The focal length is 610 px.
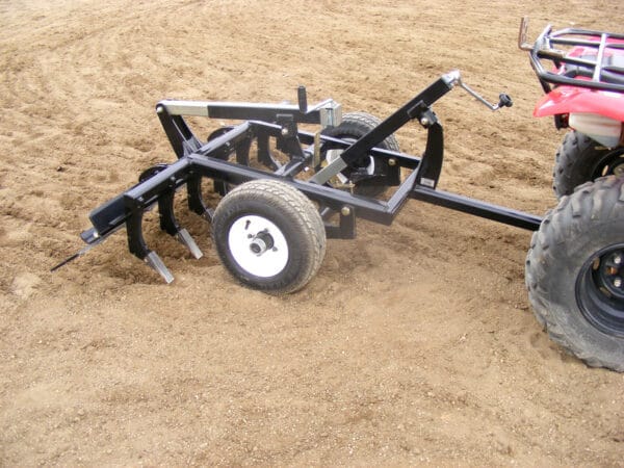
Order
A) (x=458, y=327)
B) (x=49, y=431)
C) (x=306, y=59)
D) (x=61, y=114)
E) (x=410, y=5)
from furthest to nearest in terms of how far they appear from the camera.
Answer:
(x=410, y=5)
(x=306, y=59)
(x=61, y=114)
(x=458, y=327)
(x=49, y=431)

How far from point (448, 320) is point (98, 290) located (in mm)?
2266

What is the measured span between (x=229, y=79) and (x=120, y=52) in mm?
2042

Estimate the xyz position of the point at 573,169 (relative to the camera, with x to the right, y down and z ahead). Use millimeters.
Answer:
(1781, -443, 4188)

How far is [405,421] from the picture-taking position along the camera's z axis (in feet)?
10.0

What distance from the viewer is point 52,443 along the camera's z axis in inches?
119

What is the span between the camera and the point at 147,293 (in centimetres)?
400

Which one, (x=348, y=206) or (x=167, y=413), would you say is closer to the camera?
(x=167, y=413)

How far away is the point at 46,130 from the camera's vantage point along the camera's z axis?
20.7 feet

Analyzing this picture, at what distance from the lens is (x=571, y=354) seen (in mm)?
3316

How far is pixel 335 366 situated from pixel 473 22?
7.75 meters

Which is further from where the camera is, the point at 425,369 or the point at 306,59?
the point at 306,59

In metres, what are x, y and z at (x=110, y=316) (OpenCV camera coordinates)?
(-1.25, 0.52, 3.83)

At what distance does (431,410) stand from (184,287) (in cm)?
179

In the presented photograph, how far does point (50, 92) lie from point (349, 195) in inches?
197

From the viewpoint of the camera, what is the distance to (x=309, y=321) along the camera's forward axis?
147 inches

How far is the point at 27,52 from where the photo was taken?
869 cm

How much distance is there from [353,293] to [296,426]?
1120 millimetres

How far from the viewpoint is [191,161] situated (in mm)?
4168

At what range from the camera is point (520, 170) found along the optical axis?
5.46m

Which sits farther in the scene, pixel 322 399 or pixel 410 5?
pixel 410 5

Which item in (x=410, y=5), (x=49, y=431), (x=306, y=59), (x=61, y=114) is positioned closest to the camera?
(x=49, y=431)

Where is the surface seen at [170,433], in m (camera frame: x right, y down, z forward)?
(-0.70, 0.99, 3.04)
